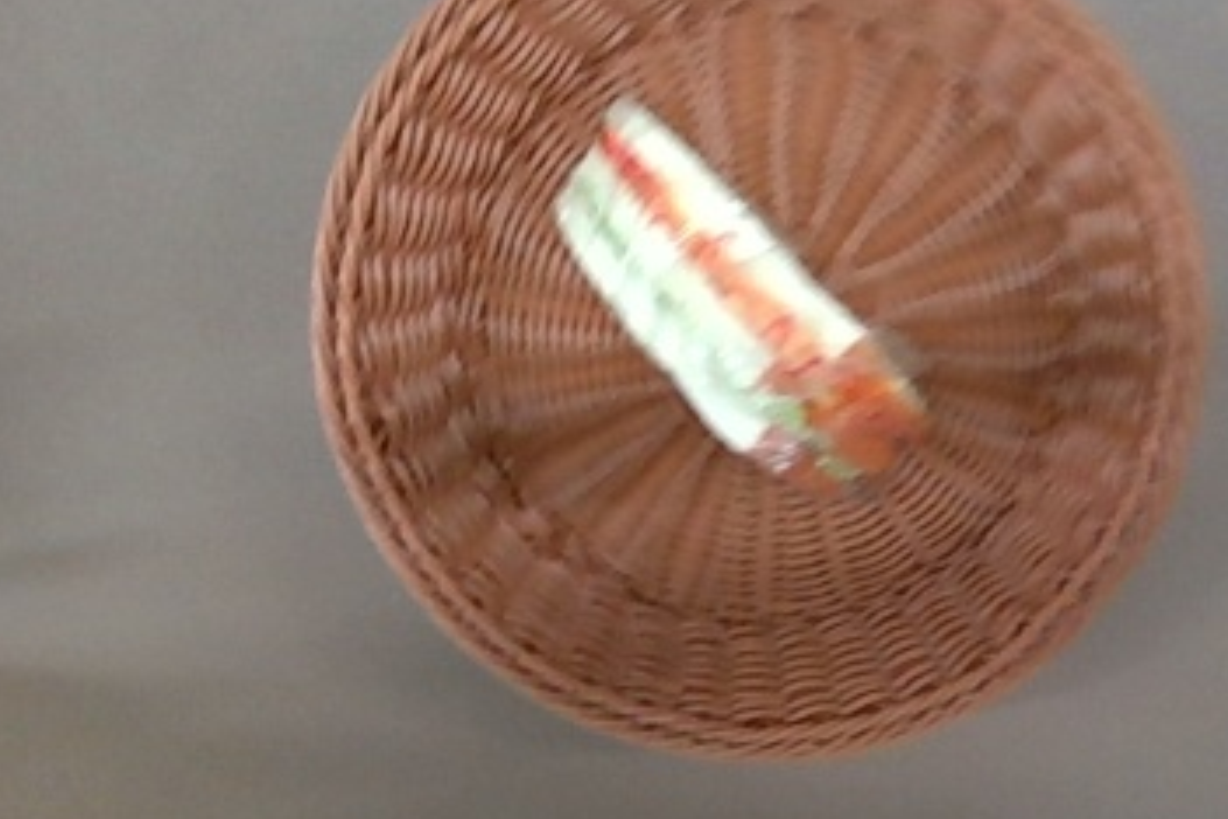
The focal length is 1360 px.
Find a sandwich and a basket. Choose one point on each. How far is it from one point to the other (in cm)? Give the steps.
Sandwich: pixel (739, 344), depth ≈ 38.7 cm
Basket: pixel (414, 512), depth ≈ 47.1 cm
Offset across the image ≈ 12.7 cm
Depth offset = 47.1 − 38.7 = 8.4 cm
Total distance = √(offset across the image² + depth offset²) = √(12.7² + 8.4²) = 15.2 cm
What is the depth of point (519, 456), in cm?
50.2
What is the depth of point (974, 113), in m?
0.464
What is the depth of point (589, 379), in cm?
49.3
